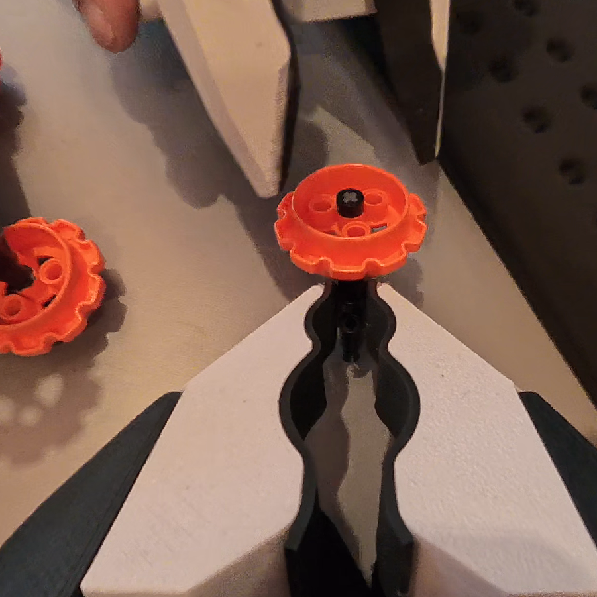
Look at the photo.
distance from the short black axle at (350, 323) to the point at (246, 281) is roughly 4.0cm
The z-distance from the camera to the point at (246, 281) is 17.1cm.
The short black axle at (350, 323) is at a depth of 14.8cm.
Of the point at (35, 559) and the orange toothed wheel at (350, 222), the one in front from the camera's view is the point at (35, 559).
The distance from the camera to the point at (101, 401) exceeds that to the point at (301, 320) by 3.9cm.
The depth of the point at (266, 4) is 10.5cm.
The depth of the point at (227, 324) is 16.5cm.
